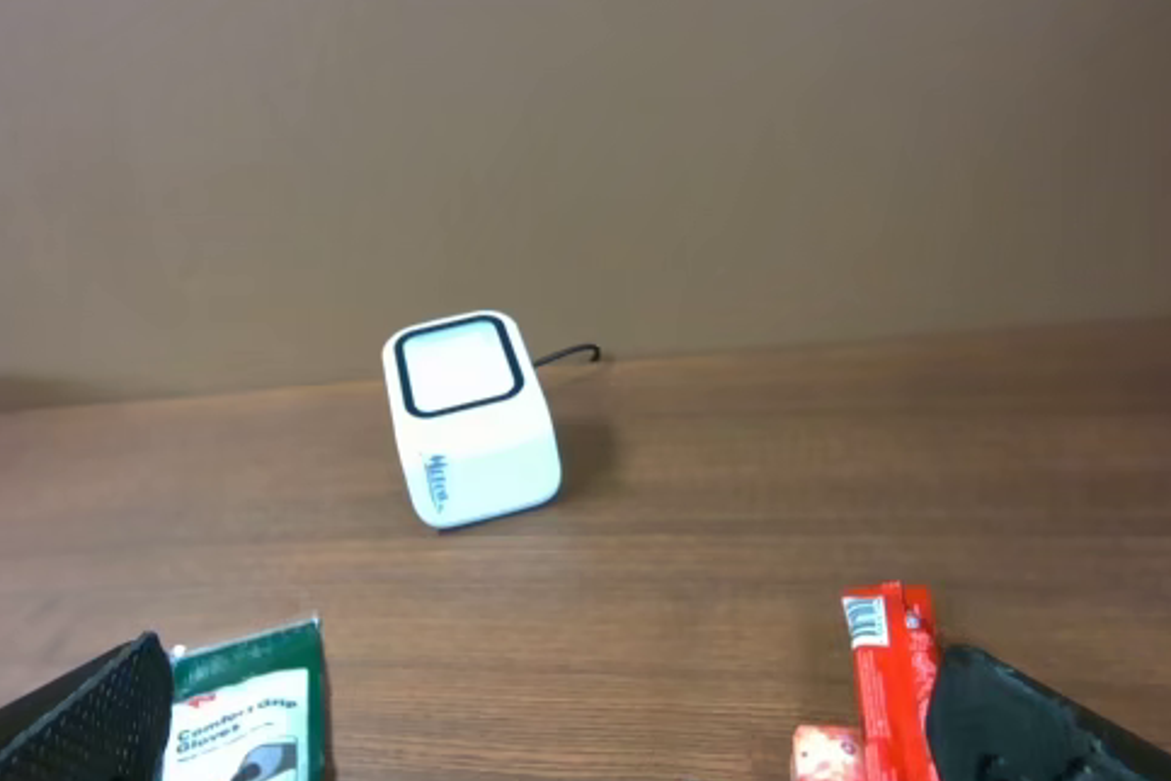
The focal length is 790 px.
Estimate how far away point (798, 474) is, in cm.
45.5
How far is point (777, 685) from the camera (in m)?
0.320
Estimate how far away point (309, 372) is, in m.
0.707
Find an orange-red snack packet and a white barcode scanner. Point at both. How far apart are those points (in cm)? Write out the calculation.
Orange-red snack packet: at (825, 767), depth ≈ 25.5 cm
White barcode scanner: at (469, 406), depth ≈ 45.9 cm
Gap across the image ≈ 17.9 cm
Depth gap = 45.9 - 25.5 = 20.4 cm
Total distance = √(gap across the image² + depth gap²) = √(17.9² + 20.4²) = 27.1 cm
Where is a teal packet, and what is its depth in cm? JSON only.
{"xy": [243, 767], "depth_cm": 31.7}
